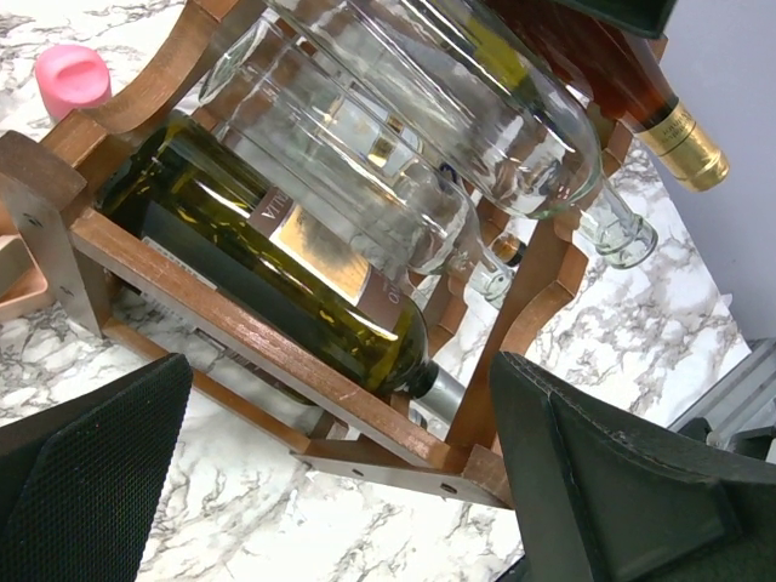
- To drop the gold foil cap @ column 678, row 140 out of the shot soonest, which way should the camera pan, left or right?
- Left
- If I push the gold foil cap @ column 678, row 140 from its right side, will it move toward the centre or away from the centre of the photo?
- Toward the centre
